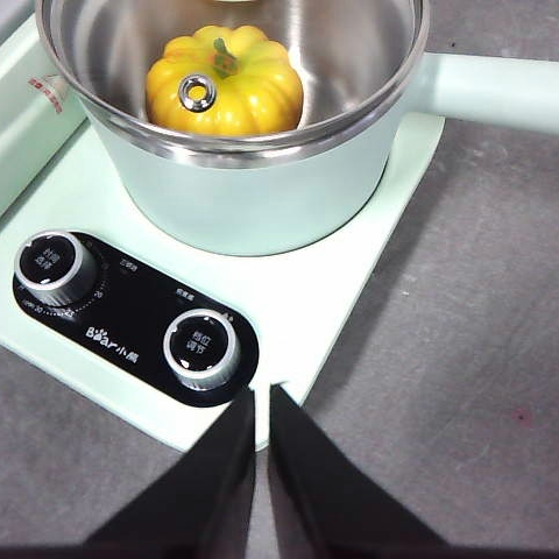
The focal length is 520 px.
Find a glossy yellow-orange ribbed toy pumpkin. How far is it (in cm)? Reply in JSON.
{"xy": [224, 83], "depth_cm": 24.9}
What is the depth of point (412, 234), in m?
0.34
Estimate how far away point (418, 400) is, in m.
0.29
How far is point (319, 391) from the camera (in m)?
0.30
